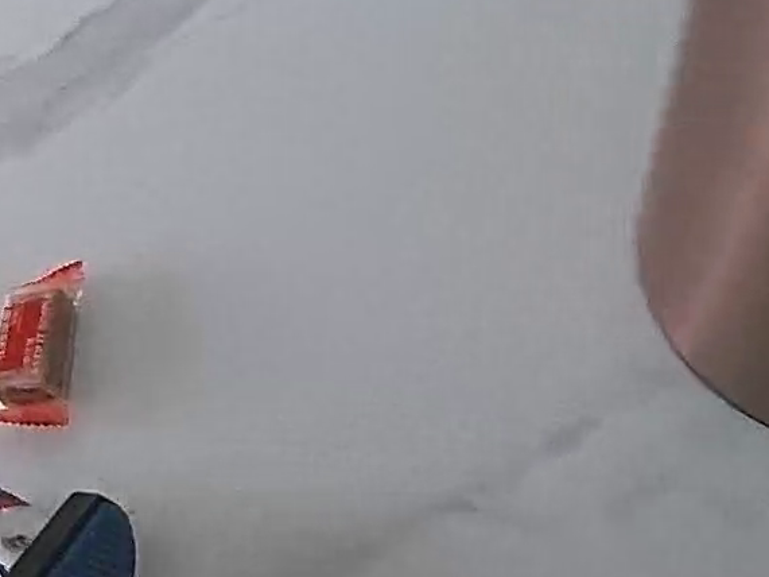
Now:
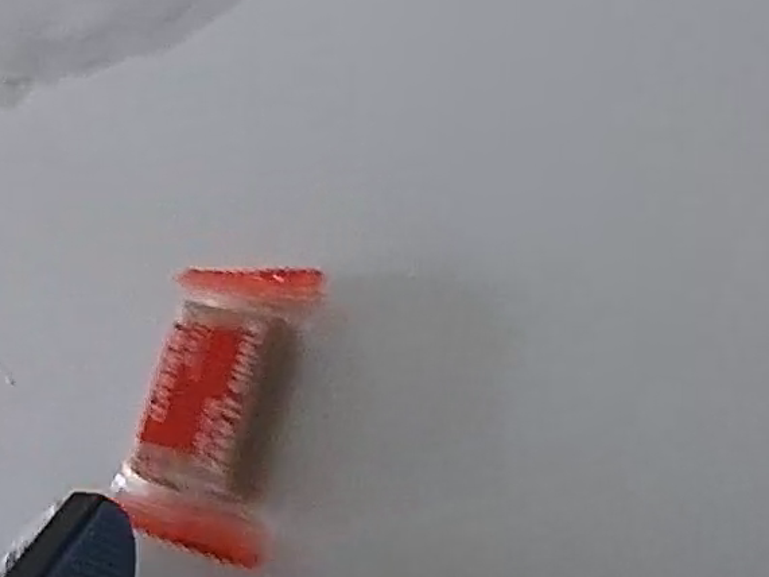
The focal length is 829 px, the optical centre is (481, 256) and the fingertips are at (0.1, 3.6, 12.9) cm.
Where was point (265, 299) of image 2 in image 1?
[53, 282]
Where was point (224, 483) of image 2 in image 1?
[40, 379]
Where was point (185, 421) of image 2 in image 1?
[16, 353]
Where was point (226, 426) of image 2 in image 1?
[39, 348]
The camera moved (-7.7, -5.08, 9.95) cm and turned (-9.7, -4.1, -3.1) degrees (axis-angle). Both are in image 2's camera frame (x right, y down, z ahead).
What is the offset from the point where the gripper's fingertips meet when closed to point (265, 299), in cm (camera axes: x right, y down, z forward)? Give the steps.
In image 1: (53, 282)
Lens distortion: significant, but it mostly cancels in the depth
Without the rotation = (53, 282) rotated by (9.7, 4.1, 3.1) degrees = (124, 121)
Parallax in y = 121 − 299 = -178 px
Pixels from centre = 121 − 256 = -135 px
Depth = (focal length × move down − pixels from centre × move ahead) ÷ parallax = (829 × (-5.08) − (-135) × 9.95) ÷ (-178) = (-4211.32 − (-1343.25)) ÷ (-178) = -2868.07 ÷ (-178) = 16.1 cm
Right of the camera = (x − centre x) × depth ÷ focal length = (265 − 481) × 16.1 ÷ 829 = -4.2 cm
Down from the camera = (y − centre y) × depth ÷ focal length = (299 − 256) × 16.1 ÷ 829 = 0.8 cm
Offset = (right, down, depth) − fingertips = (-4.2, 0.8, 16.1) − (0.1, 3.6, 12.9) = (-4.3, -2.8, 3.2) cm
If I closed now, would that point be between the fingertips? no
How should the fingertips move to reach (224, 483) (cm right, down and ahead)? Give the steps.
In image 1: (40, 379)
Lens distortion: significant, but it mostly cancels in the depth
Without the rotation = (40, 379) rotated by (9.7, 4.1, 3.1) degrees = (115, 215)
Parallax in y = 215 − 483 = -268 px
Pixels from centre = 215 − 256 = -41 px
Depth = (focal length × move down − pixels from centre × move ahead) ÷ parallax = (829 × (-5.08) − (-41) × 9.95) ÷ (-268) = (-4211.32 − (-407.95)) ÷ (-268) = -3803.37 ÷ (-268) = 14.2 cm
Right of the camera ≈ -4.7 cm
Down from the camera ≈ 4.1 cm
Offset = (right, down, depth) − fingertips = (-4.7, 4.1, 14.2) − (0.1, 3.6, 12.9) = (-4.8, 0.5, 1.3) cm
If I closed now, would that point be between the fingertips? maybe
